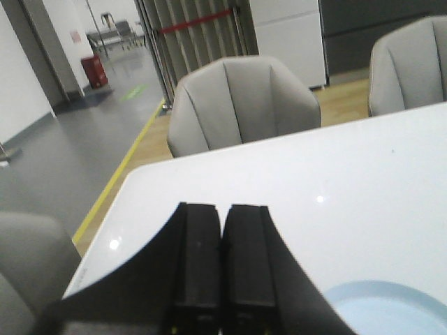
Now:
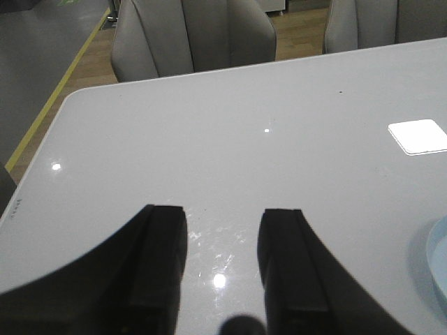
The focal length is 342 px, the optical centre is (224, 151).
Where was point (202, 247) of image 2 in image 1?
hidden
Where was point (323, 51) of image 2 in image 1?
[369, 115]
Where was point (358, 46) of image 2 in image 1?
[405, 107]
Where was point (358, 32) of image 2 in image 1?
[403, 95]
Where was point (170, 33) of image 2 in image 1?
[219, 112]
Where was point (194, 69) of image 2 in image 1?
[242, 141]
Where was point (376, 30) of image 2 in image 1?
[421, 91]
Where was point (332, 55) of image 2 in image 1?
[380, 118]
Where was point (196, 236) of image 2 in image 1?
hidden
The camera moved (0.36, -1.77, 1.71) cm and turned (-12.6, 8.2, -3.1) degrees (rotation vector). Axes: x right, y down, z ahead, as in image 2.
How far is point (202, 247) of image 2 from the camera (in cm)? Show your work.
Same point in image 1: hidden, so can't triangulate
Depth ≈ 46.3 cm
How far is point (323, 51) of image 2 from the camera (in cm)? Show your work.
Same point in image 1: (369, 115)
Lens distortion: small
Without the rotation = (369, 115) rotated by (12.6, -8.2, 3.1) degrees = (323, 46)
Parallax in y = 46 - 51 = -5 px, too small to triangulate
Depth ≈ 91.9 cm
